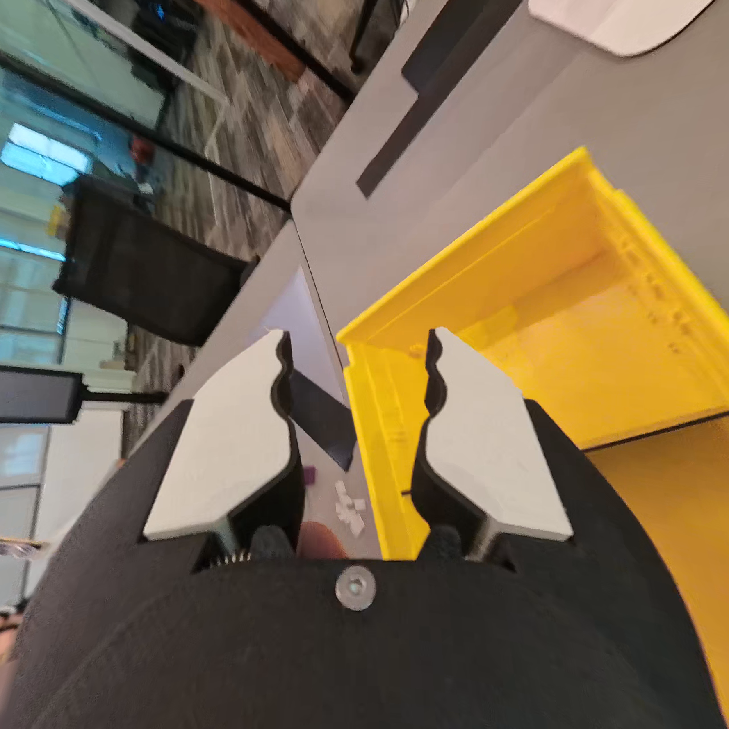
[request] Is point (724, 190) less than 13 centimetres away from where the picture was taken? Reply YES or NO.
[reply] NO
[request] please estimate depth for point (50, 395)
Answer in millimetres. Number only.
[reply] 1180
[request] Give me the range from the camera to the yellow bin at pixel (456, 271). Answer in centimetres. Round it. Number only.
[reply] 24
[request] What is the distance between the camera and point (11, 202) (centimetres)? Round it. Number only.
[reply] 444
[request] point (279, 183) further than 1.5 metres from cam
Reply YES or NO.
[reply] YES
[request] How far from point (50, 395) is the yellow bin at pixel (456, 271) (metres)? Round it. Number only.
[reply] 1.54
